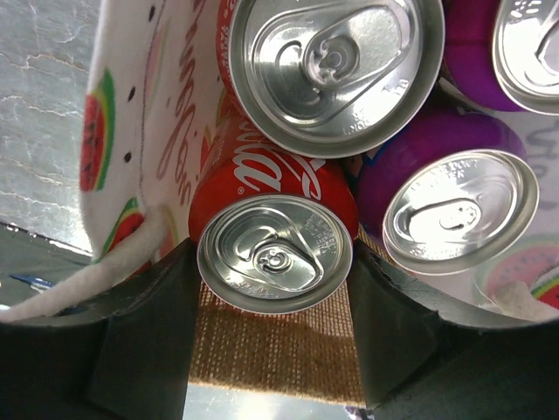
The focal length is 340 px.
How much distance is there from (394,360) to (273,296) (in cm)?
5.5

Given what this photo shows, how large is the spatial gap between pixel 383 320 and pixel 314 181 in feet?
0.16

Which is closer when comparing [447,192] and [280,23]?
[280,23]

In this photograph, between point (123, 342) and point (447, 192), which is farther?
point (447, 192)

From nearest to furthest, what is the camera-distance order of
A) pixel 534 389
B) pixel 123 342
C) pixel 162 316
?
pixel 534 389 → pixel 123 342 → pixel 162 316

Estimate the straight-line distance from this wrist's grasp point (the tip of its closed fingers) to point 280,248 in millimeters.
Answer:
27

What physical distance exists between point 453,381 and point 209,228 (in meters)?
0.09

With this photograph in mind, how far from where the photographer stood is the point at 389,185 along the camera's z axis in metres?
0.11

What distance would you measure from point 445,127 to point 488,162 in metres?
0.02

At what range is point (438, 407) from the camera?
0.07m

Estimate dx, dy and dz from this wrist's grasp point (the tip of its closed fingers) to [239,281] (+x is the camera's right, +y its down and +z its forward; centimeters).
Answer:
(-1.3, 1.0, -1.9)

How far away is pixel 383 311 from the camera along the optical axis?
97 millimetres

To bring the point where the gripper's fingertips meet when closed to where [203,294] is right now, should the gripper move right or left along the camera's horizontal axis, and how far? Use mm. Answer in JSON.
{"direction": "left", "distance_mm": 29}

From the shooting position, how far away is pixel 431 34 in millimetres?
85

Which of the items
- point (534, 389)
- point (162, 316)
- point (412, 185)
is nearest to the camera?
point (534, 389)

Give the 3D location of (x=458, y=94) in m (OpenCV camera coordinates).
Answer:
(0.058, -0.038, 0.109)

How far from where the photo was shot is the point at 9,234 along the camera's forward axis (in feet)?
0.93

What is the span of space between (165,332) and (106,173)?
0.05 m

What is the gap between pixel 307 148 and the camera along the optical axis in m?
0.10

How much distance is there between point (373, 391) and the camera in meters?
0.11

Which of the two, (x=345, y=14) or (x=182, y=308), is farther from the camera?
(x=182, y=308)

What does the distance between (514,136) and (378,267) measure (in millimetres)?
62

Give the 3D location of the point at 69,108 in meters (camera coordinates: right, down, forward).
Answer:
(-0.134, -0.065, 0.216)

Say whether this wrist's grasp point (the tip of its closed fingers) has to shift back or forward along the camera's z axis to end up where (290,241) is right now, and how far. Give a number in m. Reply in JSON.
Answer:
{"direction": "back", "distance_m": 0.025}

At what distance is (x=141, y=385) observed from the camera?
7.8 centimetres

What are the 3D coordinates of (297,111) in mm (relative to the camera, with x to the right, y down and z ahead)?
(5, -28, 97)

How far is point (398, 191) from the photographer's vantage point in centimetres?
11.0
